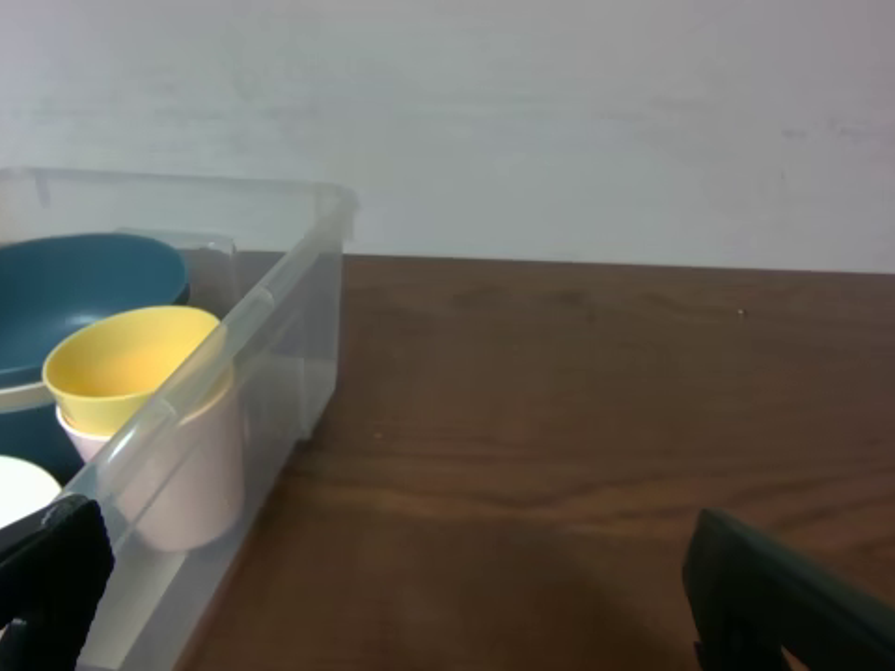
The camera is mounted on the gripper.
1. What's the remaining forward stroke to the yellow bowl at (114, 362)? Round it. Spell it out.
Seventeen centimetres.
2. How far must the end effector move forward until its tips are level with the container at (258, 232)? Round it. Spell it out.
Thirty-one centimetres.
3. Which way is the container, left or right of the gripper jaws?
Left.
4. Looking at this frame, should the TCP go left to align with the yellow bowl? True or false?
True.
